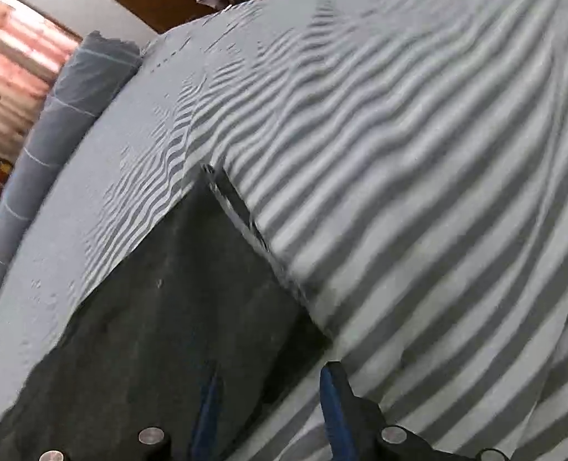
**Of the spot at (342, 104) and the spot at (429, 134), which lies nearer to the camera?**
The spot at (429, 134).

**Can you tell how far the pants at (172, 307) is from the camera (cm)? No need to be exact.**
17cm.

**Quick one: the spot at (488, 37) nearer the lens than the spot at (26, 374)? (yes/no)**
Yes.

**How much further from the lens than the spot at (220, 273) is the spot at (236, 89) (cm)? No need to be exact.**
10cm.

